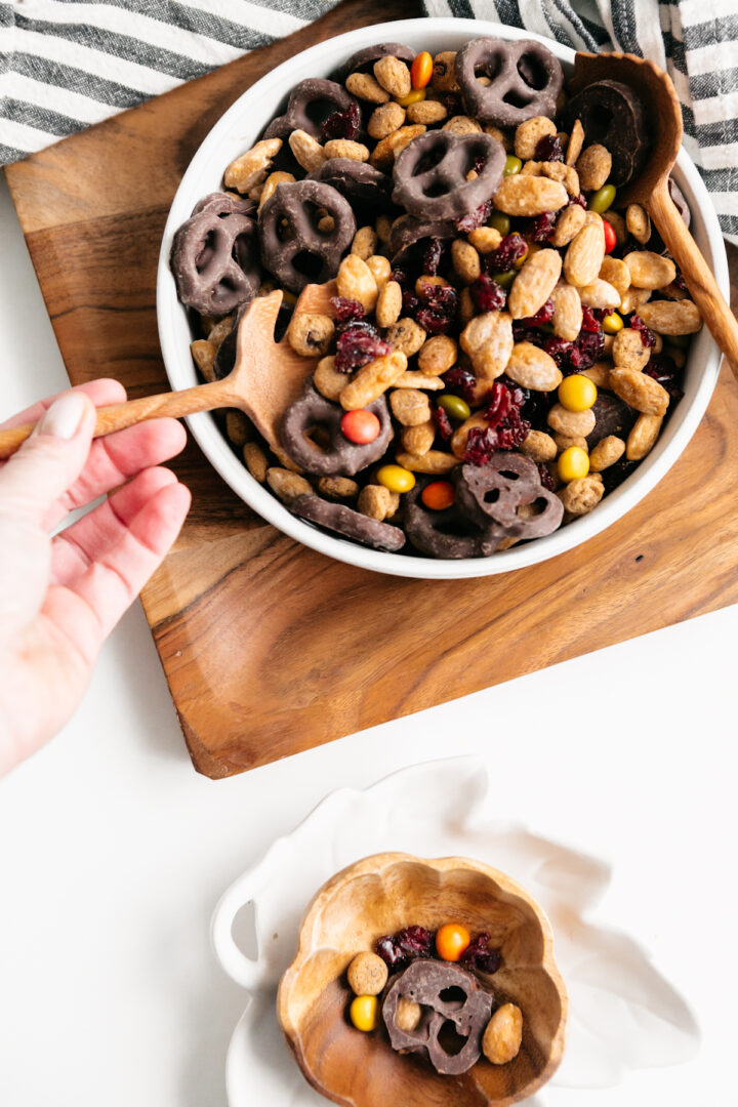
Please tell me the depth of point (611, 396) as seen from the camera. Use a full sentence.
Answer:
Relative to the camera, point (611, 396) sits at a depth of 0.567m.
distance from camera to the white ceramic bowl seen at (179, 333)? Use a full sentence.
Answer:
The depth of the white ceramic bowl seen at (179, 333) is 0.557m.
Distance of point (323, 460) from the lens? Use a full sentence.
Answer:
Seen from the camera, point (323, 460) lies at a depth of 0.534m.
